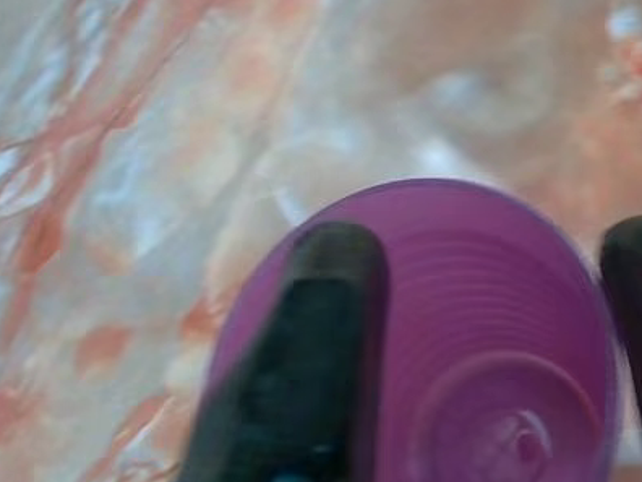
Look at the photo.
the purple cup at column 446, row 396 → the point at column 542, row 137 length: 4 in
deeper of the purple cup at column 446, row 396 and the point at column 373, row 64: The point at column 373, row 64
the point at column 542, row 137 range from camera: 8 in
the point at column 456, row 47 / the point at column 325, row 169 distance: 3 in
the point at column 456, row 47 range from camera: 10 in
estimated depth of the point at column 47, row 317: 11 in
